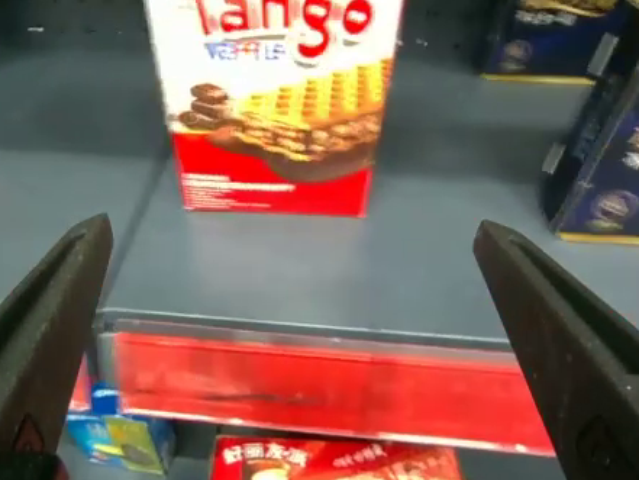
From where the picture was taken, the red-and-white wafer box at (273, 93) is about 0.212 m away.
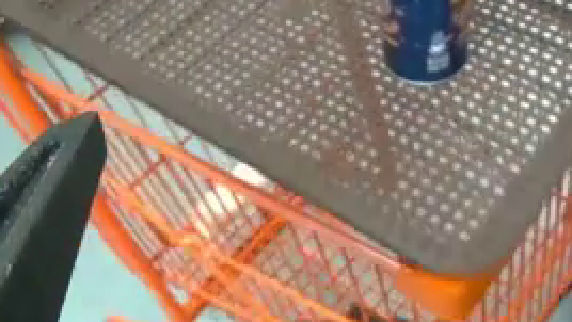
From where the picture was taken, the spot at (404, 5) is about 0.474 m away.
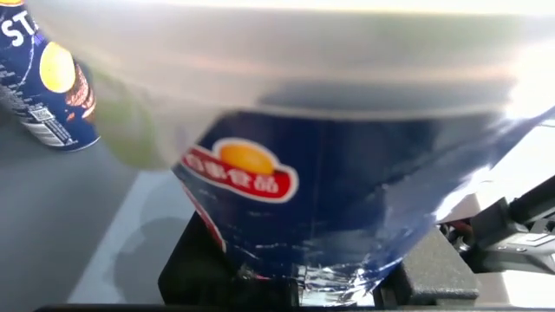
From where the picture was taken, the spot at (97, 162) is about 0.284 m away.
